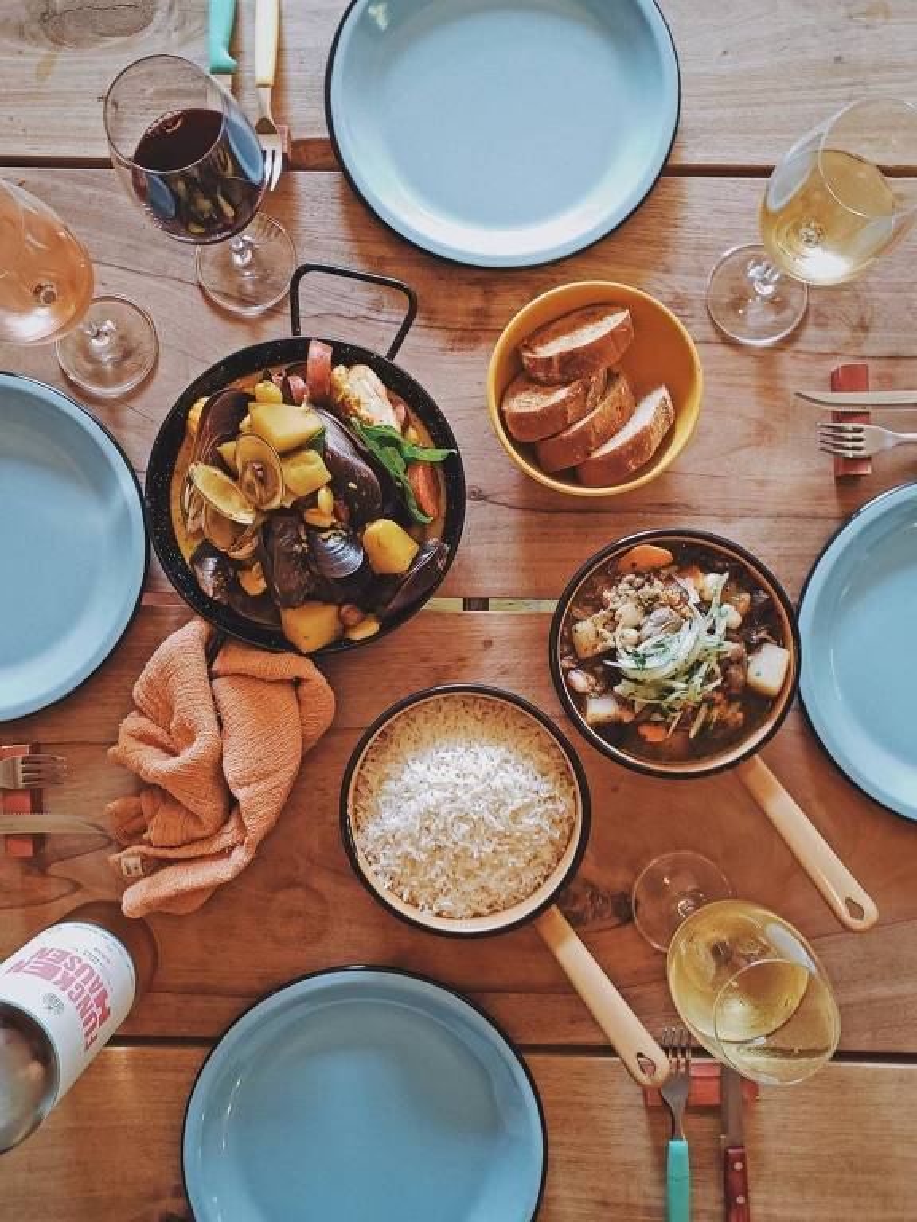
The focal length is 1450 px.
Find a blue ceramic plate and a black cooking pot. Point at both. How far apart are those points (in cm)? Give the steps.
Blue ceramic plate: at (365, 1108), depth ~ 101.6 cm
Black cooking pot: at (249, 368), depth ~ 97.5 cm
Difference across the image ~ 51.8 cm
Depth difference = 101.6 - 97.5 = 4.1 cm
Distance = sqrt(difference across the image**2 + depth difference**2) = sqrt(51.8**2 + 4.1**2) = 52.0 cm
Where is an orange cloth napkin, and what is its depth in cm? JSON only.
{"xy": [209, 762], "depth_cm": 98.6}
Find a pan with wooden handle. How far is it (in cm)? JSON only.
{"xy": [532, 904], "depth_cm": 96.8}
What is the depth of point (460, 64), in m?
1.04
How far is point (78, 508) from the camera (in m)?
1.02
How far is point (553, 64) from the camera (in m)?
1.04
